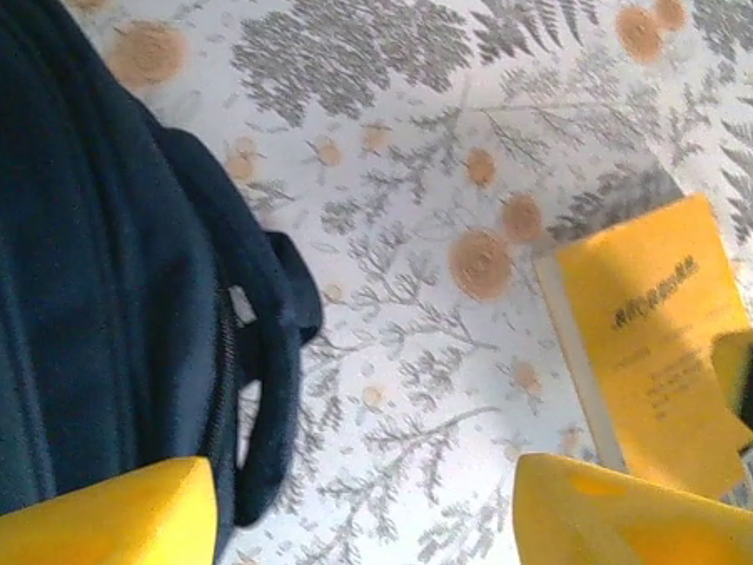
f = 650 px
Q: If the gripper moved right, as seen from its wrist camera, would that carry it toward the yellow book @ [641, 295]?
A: yes
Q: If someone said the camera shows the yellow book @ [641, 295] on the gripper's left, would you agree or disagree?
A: disagree
